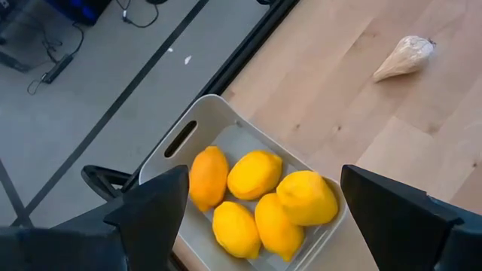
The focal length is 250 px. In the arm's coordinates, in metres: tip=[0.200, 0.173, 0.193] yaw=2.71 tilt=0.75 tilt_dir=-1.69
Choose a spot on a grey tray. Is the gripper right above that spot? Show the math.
Grey tray: pixel (223, 130)
Going straight down, the gripper lands at: (291, 204)
Offset right in the image ≈ -0.094 m
Offset up in the image ≈ 0.110 m
Image right, in the arm's axes = (cos(yaw), sin(yaw)) = (cos(2.71), sin(2.71)) = (-0.908, 0.418)
Image up, in the arm's axes = (-sin(yaw), cos(yaw)) = (-0.418, -0.908)
Move = offset right · image right + offset up · image up = -0.094 · (-0.908, 0.418) + 0.110 · (-0.418, -0.908) = (0.039, -0.139) m
Target = tip + move = (0.200, 0.173) + (0.039, -0.139) = (0.239, 0.034) m
Length of the move = √(0.039² + (-0.139)²) = 0.144 m
Lined up (within 0.02 m)? 0.144 ≥ 0.02, so no
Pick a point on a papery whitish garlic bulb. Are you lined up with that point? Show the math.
Papery whitish garlic bulb: pixel (407, 59)
Going straight down, the gripper lands at: (291, 204)
Offset right in the image ≈ 0.138 m
Offset up in the image ≈ 0.161 m
Image right, in the arm's axes = (cos(yaw), sin(yaw)) = (cos(2.71), sin(2.71)) = (-0.908, 0.418)
Image up, in the arm's axes = (-sin(yaw), cos(yaw)) = (-0.418, -0.908)
Move = offset right · image right + offset up · image up = 0.138 · (-0.908, 0.418) + 0.161 · (-0.418, -0.908) = (-0.193, -0.089) m
Target = tip + move = (0.200, 0.173) + (-0.193, -0.089) = (0.007, 0.084) m
Length of the move = √((-0.193)² + (-0.089)²) = 0.213 m
Lined up (within 0.02 m)? 0.213 ≥ 0.02, so no
